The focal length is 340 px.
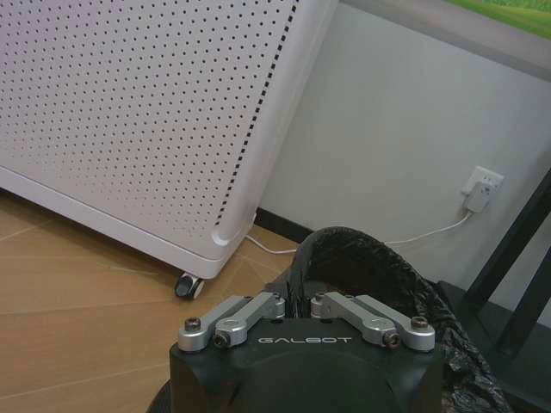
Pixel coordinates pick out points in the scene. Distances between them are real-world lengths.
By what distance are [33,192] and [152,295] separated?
0.298 meters

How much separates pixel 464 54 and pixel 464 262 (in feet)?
1.925

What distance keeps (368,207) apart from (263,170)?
1.573 ft

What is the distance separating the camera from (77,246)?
25.72 inches

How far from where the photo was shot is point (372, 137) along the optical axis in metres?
0.963

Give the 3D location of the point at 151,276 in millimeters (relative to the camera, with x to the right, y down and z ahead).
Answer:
(-246, 126, 662)

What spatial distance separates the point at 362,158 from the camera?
0.985 meters

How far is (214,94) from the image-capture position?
52.4cm

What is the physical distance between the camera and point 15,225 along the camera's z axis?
0.637 metres

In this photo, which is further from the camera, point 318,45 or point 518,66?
point 518,66

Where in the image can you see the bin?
(370, 259)

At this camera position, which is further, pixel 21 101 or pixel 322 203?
pixel 322 203

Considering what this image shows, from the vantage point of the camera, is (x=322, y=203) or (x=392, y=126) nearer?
(x=392, y=126)

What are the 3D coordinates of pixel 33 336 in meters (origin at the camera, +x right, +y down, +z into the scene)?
(-0.330, 0.168, 0.453)

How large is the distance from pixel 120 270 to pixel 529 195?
3.453 feet

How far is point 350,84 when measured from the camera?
0.933 m

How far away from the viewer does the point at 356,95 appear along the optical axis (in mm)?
938

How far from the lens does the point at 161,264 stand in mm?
705
